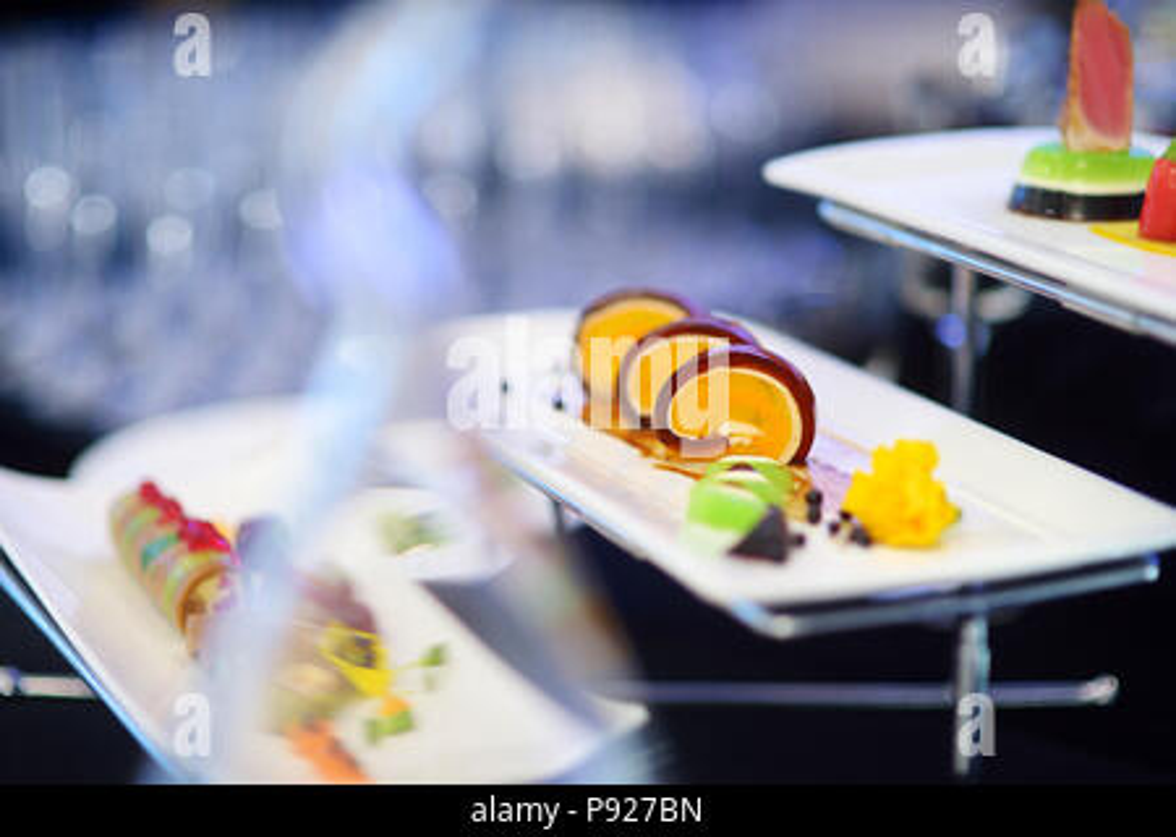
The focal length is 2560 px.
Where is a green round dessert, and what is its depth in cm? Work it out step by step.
Position in the image: (1083, 184)
Edges: (1017, 184), (1145, 181)
Apparent size = √((1145 - 1017)² + (184 - 181)²) = 128 px
Physical size ≈ 4.2 cm
Distance from the camera = focal length · physical size / apparent size = 2560 · 4.2 / 128 = 84.0 cm
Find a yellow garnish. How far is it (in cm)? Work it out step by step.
Position in the image: (902, 495)
Edges: (882, 448), (923, 545)
Apparent size = √((923 - 882)² + (545 - 448)²) = 105 px
Physical size ≈ 3.1 cm
Distance from the camera = focal length · physical size / apparent size = 2560 · 3.1 / 105 = 75.6 cm
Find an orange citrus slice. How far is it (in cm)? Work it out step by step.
Position in the image: (738, 406)
Edges: (657, 406), (814, 409)
Apparent size = √((814 - 657)² + (409 - 406)²) = 157 px
Physical size ≈ 4.9 cm
Distance from the camera = focal length · physical size / apparent size = 2560 · 4.9 / 157 = 79.9 cm
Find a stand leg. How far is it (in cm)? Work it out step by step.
Position in the image: (965, 689)
Edges: (963, 778), (976, 615)
Apparent size = √((976 - 963)² + (778 - 615)²) = 164 px
Physical size ≈ 5.3 cm
Distance from the camera = focal length · physical size / apparent size = 2560 · 5.3 / 164 = 82.7 cm
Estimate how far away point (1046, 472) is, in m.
0.78
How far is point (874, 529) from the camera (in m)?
0.74
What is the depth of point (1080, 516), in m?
0.75
